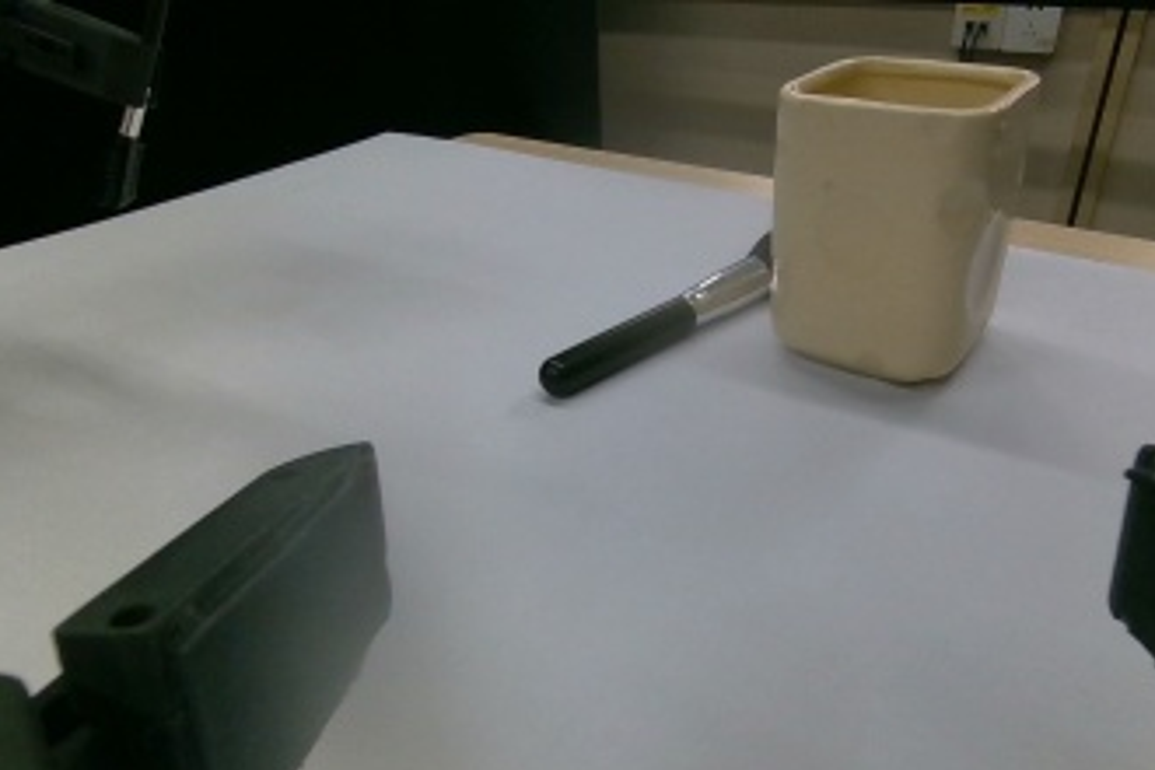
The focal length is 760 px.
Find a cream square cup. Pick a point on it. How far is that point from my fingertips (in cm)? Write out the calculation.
Where the fingertips would meet: pixel (737, 462), depth ≈ 11.2 cm
Cream square cup: pixel (897, 173), depth ≈ 26.0 cm
Forward = object depth - fingertip depth = 26.0 - 11.2 = 14.8 cm
Right of the fingertips ≈ 6.7 cm
Down from the fingertips ≈ -9.0 cm
Total distance = sqrt(forward^2 + right^2 + down^2) = sqrt(14.8^2 + 6.7^2 + (-9.0)^2) = 18.6 cm
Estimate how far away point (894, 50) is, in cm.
141.9
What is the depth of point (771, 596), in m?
0.22
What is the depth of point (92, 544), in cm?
25.3
